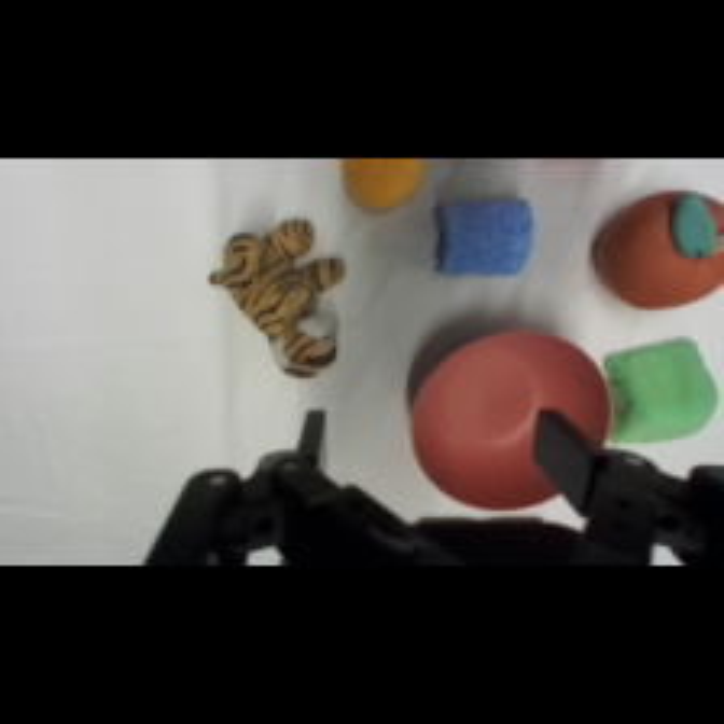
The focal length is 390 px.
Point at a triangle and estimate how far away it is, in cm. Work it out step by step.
Pixel: (660, 392)
Endpoints: (657, 345), (666, 438)
Size in pixels = √((666 − 657)² + (438 − 345)²) = 93 px
Actual size ≈ 8.9 cm
Distance from the camera = focal length × actual size ÷ size in pixels = 390 × 8.9 ÷ 93 = 37.3 cm
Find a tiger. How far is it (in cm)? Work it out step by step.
Pixel: (282, 295)
Endpoints: (246, 235), (334, 342)
Size in pixels = √((334 − 246)² + (342 − 235)²) = 139 px
Actual size ≈ 11.2 cm
Distance from the camera = focal length × actual size ÷ size in pixels = 390 × 11.2 ÷ 139 = 31.4 cm
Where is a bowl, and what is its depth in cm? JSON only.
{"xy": [505, 418], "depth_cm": 41.1}
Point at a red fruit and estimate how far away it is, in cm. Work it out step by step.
Pixel: (657, 250)
Endpoints: (657, 195), (657, 308)
Size in pixels = 308 − 195 = 113 px
Actual size ≈ 8.8 cm
Distance from the camera = focal length × actual size ÷ size in pixels = 390 × 8.8 ÷ 113 = 30.4 cm
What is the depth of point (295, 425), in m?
0.420
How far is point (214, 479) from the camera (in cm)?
10.1
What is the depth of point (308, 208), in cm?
35.4
